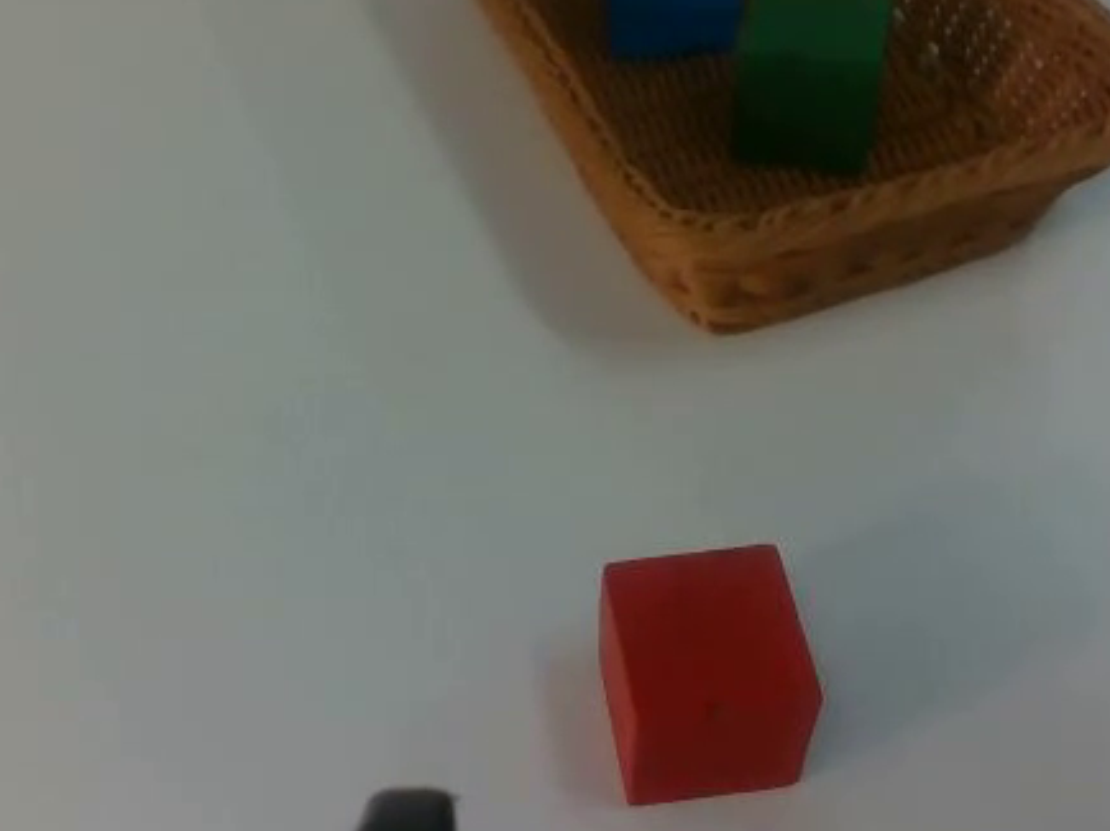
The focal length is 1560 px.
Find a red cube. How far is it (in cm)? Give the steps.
Pixel: (707, 673)
Opposite edges: (696, 554), (726, 795)
Span in the image = sqrt((726 - 696)**2 + (795 - 554)**2) = 243 px
Physical span ~ 6.7 cm
Depth = focal length * physical span / span in the image = 1560 * 6.7 / 243 = 43.0 cm
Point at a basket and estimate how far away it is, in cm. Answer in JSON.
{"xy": [873, 244], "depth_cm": 51.7}
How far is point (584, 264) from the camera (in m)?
0.57
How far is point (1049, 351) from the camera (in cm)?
54.1
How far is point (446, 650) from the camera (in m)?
0.47
